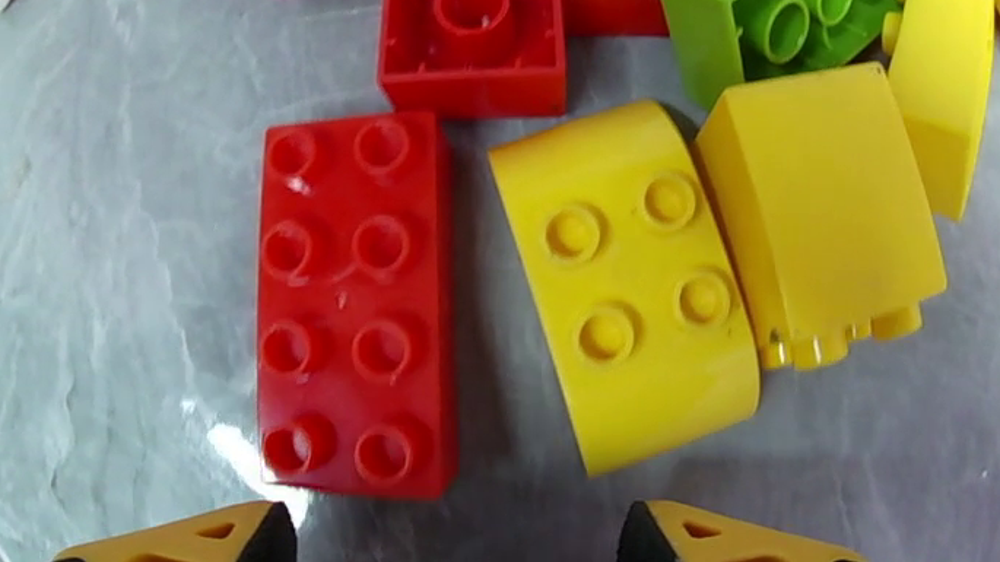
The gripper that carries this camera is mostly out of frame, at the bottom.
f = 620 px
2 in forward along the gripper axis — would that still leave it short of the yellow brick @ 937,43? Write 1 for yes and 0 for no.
0
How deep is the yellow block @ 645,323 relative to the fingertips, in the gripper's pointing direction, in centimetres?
1.5 cm forward.
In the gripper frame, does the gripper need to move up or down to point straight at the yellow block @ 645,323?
The gripper should go up.
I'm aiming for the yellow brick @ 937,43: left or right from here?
Right, I think.
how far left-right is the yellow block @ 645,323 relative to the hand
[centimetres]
Should be 2.7 cm to the right.
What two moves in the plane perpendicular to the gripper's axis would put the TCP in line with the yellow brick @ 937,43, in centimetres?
It's 8.4 cm to the right and 7.8 cm up.
